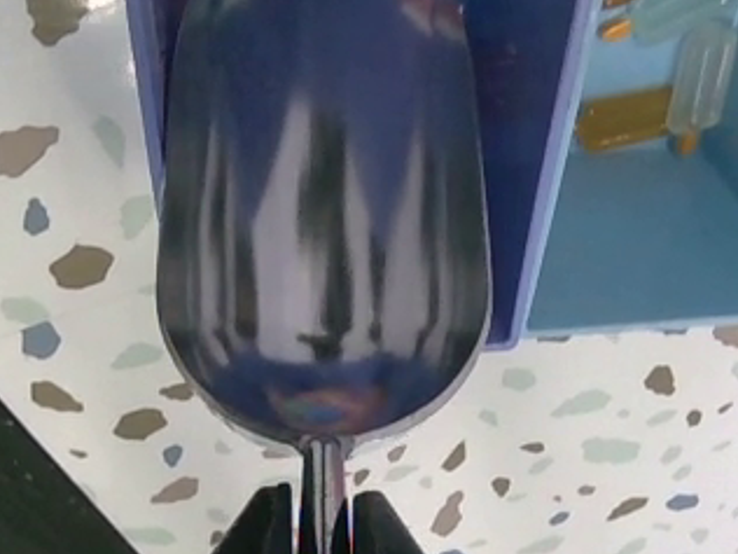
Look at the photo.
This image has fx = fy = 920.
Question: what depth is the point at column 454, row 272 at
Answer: The distance between the camera and the point at column 454, row 272 comes out to 12.8 centimeters.

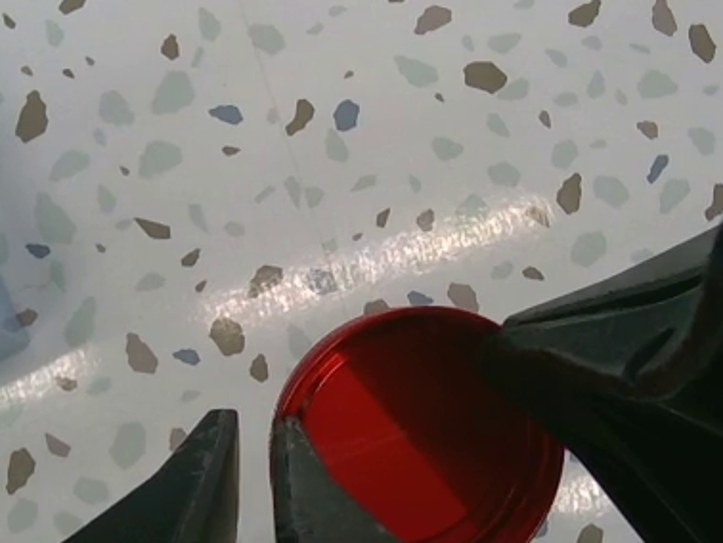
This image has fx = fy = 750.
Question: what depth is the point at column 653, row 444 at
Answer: The distance between the camera and the point at column 653, row 444 comes out to 12.3 centimeters.

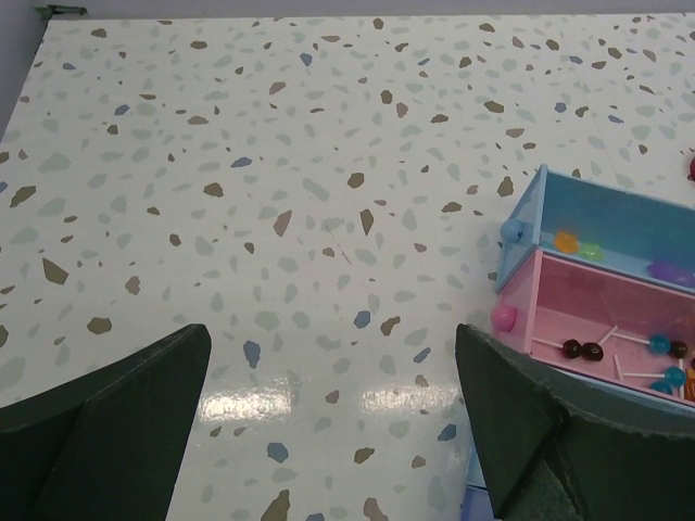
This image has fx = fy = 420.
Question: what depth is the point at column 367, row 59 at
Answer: The distance between the camera and the point at column 367, row 59 comes out to 46.7 centimeters.

